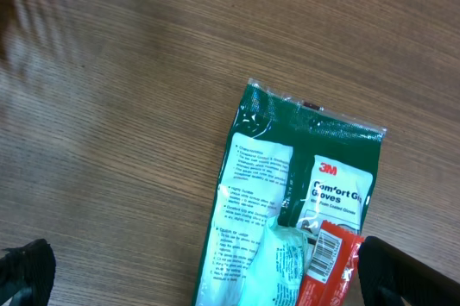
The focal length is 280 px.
Query: How big is the sideways gap from the hand to the green packet, and which way?
Result: 2.7in to the right
Query: What lateral offset do the fingertips have to make up to be aligned with the red tube-like pack at (334, 265)?
Result: 3.2in to the right
Query: Is the red tube-like pack at (334, 265) still farther away than 5in along the line the tool tip is pointing? Write 1 for yes and 0 for no.
Result: 0
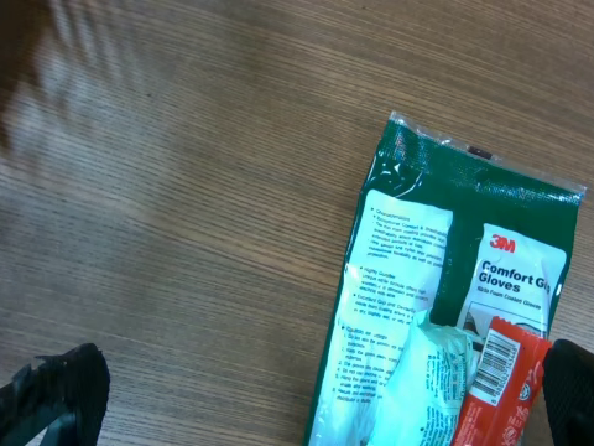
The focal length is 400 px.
Query: How big is the sideways gap from the hand to the red tube-like pack, and which way?
Result: 3.2in to the right
Query: What lateral offset do the fingertips have to make up to be aligned with the green packet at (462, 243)?
Result: 2.9in to the right
Query: Is the green packet still farther away than 8in along the line the tool tip is pointing? Write 1 for yes and 0 for no.
Result: 0
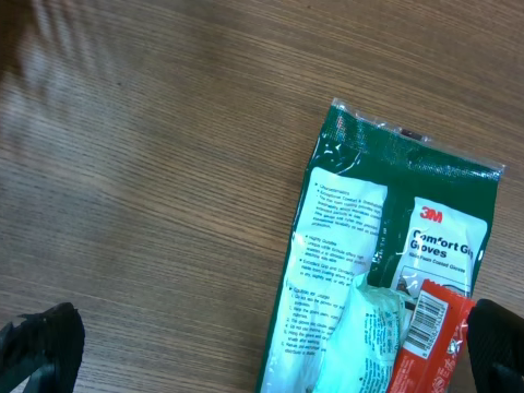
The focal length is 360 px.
Query: How big is the sideways gap from the hand to the red tube-like pack, and which way?
Result: 3.2in to the right
Query: What lateral offset do the fingertips have to make up to be aligned with the green packet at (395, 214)?
Result: 2.9in to the right
Query: Is the green packet still farther away than 10in along the line the tool tip is pointing? Write 1 for yes and 0 for no.
Result: 0
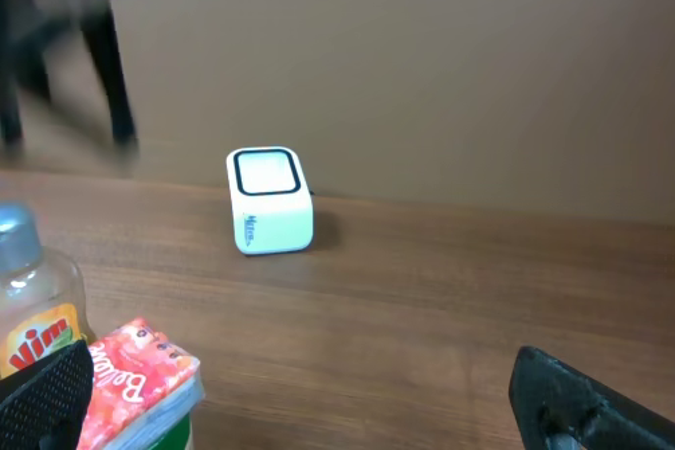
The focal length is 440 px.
Query: How big is the sideways gap from the hand to the yellow bottle, and which way?
Result: 5.6in to the left
Query: Is the yellow bottle still farther away than 2.4in along the line the tool tip is pointing? Write 1 for yes and 0 for no.
Result: 1
